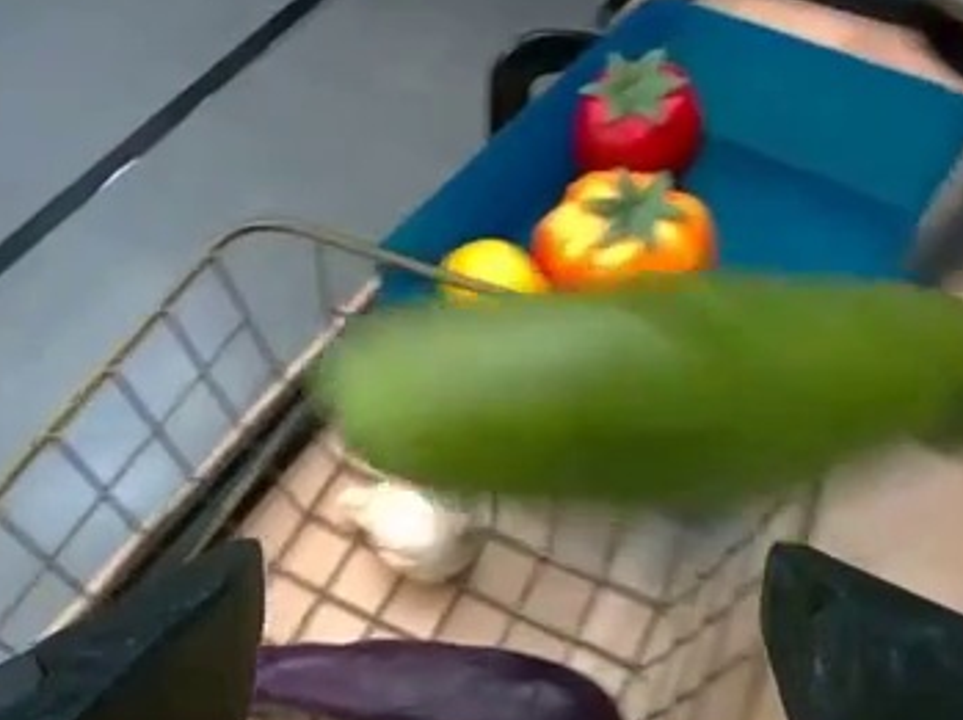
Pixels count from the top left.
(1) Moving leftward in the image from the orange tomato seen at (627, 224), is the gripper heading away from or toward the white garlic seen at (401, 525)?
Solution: toward
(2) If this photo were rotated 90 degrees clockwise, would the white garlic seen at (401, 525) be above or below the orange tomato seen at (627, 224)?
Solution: above
